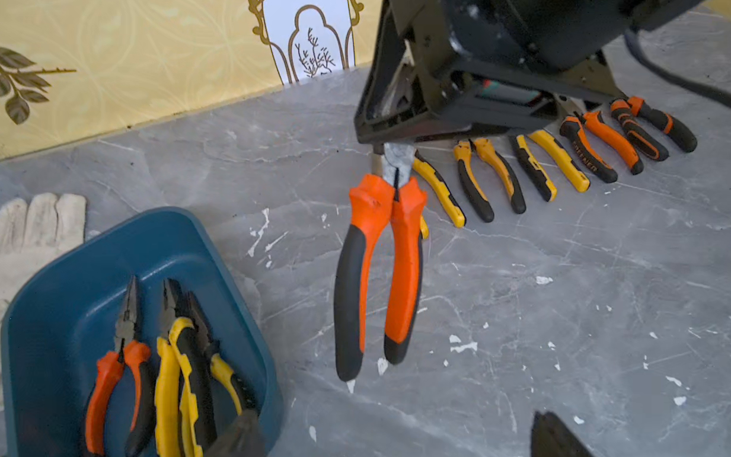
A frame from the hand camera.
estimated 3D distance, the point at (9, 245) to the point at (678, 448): 66.3 cm
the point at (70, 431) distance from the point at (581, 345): 41.3 cm
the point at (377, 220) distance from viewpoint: 18.9 cm
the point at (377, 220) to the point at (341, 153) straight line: 32.7 cm
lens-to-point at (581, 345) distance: 32.7 cm
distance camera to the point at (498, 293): 36.4 cm
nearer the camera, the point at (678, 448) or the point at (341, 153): the point at (678, 448)
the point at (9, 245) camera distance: 47.0 cm
